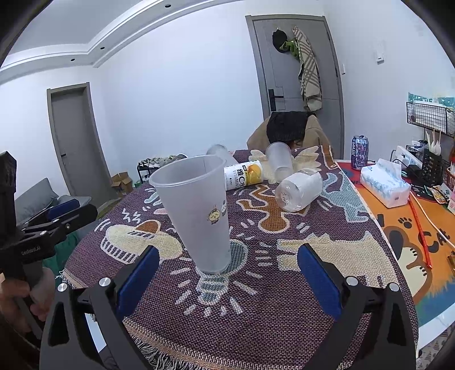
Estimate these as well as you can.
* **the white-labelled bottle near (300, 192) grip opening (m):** 0.069
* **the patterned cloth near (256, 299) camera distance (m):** 0.187
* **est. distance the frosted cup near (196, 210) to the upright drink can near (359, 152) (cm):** 56.0
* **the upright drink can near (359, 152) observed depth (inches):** 17.4
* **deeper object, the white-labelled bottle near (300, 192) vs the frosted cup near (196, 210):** white-labelled bottle
